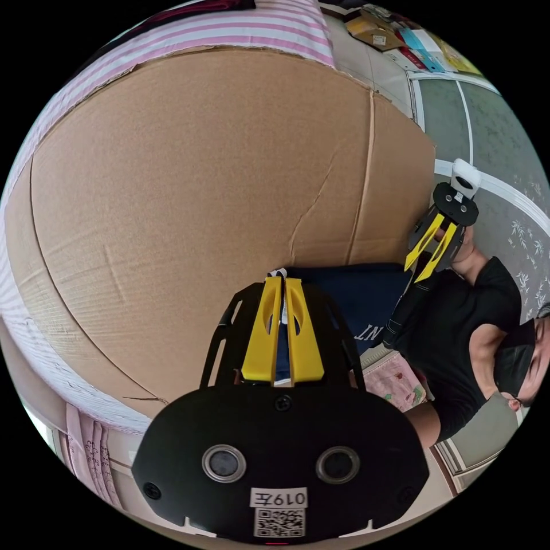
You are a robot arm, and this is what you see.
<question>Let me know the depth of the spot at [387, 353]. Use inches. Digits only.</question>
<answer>44.7</answer>
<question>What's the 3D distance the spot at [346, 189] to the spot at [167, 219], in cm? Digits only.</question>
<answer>19.8</answer>
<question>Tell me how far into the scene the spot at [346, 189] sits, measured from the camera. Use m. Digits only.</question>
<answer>0.165</answer>
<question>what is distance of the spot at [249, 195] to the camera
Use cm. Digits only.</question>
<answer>14.0</answer>
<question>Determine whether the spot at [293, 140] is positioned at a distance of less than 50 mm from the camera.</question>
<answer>No.</answer>
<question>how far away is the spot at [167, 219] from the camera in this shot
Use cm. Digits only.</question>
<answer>12.7</answer>
